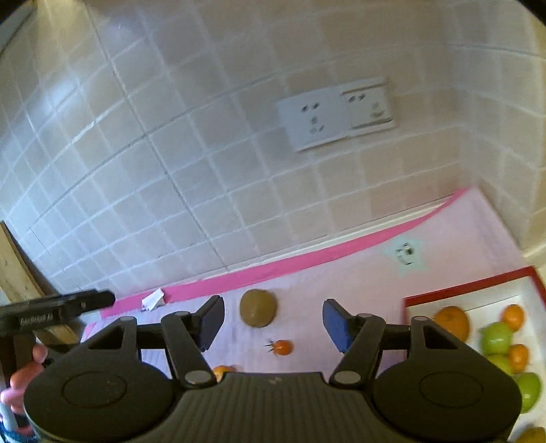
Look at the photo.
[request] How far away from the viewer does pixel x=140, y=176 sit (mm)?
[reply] 384 mm.
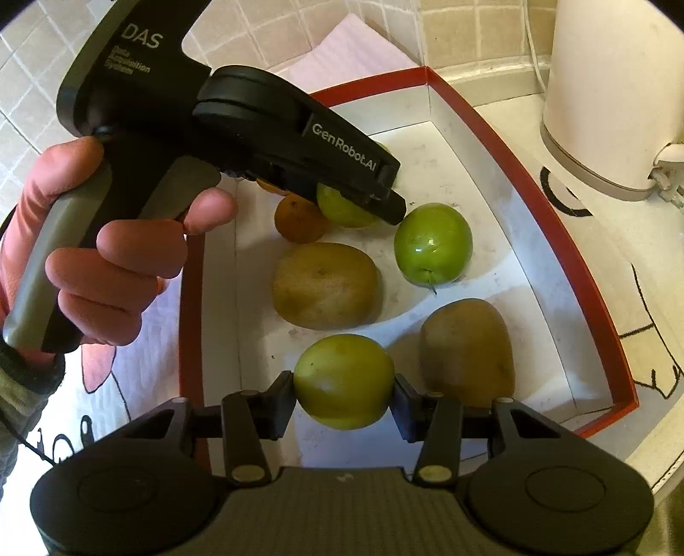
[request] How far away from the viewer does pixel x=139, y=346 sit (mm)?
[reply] 257 mm.
